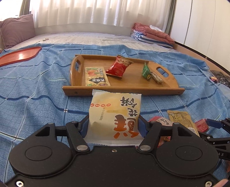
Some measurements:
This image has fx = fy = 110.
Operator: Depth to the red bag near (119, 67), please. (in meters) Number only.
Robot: 0.331
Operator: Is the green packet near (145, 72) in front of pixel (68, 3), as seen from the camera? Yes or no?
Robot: Yes
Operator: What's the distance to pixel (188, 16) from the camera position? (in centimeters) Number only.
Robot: 92.1
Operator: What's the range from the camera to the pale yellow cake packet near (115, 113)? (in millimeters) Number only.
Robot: 134
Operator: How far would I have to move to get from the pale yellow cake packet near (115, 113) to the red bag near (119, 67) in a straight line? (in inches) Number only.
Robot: 8.7
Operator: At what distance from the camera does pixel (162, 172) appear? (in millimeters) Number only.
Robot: 38
